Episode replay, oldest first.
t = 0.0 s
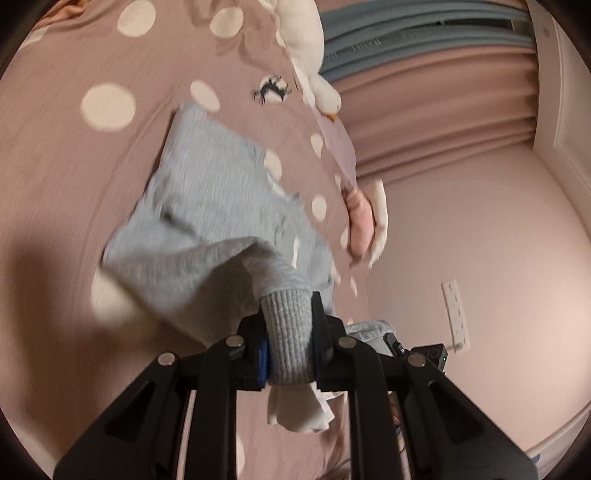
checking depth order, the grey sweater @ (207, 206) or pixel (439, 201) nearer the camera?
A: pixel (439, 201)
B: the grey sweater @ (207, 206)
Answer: B: the grey sweater @ (207, 206)
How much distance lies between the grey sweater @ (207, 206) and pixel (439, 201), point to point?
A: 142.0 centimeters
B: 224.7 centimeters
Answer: A: 142.0 centimeters
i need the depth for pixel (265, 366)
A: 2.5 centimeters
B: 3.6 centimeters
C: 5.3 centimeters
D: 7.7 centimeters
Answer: D: 7.7 centimeters
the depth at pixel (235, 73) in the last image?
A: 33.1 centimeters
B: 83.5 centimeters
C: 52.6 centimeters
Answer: A: 33.1 centimeters
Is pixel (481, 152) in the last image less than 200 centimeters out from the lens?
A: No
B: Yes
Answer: B: Yes
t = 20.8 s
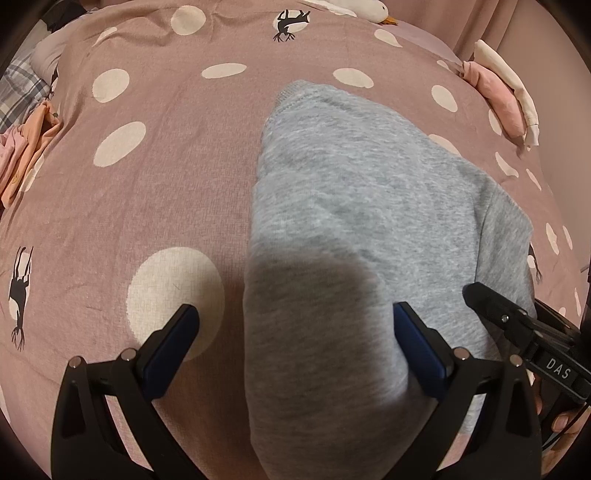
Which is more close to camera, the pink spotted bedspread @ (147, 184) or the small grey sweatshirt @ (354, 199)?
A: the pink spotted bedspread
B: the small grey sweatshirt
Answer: B: the small grey sweatshirt
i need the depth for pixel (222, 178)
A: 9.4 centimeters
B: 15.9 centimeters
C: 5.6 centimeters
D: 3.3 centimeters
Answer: B: 15.9 centimeters
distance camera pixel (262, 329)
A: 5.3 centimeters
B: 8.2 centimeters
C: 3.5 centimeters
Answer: B: 8.2 centimeters
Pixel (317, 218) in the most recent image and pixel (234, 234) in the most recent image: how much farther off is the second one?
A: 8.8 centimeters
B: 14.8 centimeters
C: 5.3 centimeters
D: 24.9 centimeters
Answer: C: 5.3 centimeters
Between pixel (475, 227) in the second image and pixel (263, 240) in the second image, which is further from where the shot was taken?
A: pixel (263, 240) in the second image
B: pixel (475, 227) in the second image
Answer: B: pixel (475, 227) in the second image
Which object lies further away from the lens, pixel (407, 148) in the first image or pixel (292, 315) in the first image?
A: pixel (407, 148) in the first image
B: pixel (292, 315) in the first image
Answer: A: pixel (407, 148) in the first image
